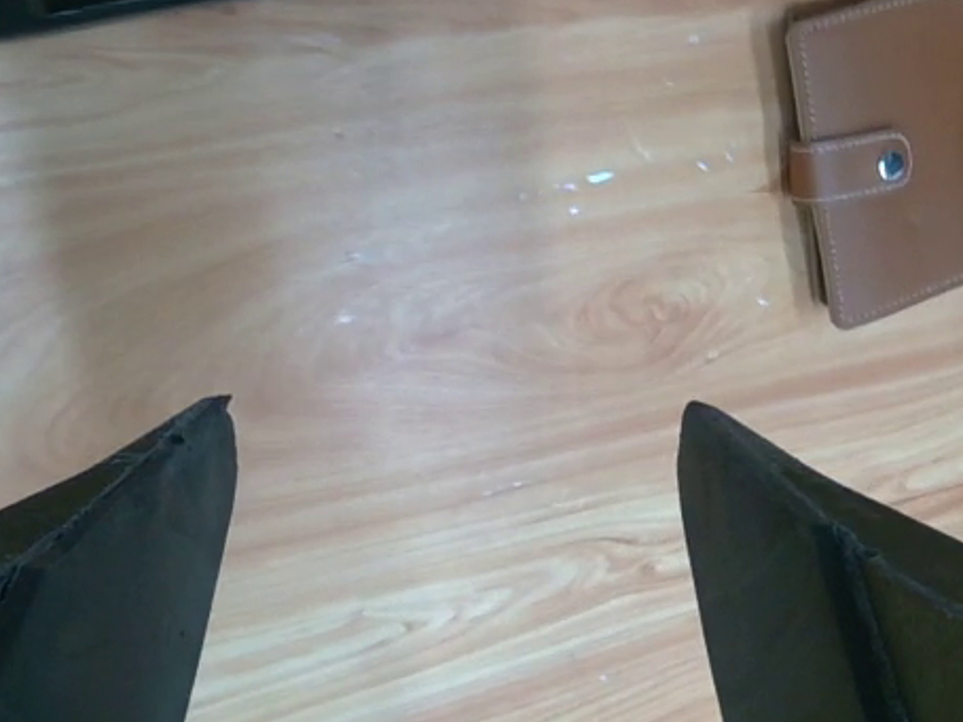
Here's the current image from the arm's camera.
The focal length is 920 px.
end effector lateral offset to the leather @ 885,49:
13.8 cm right
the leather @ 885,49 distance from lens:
29.6 cm
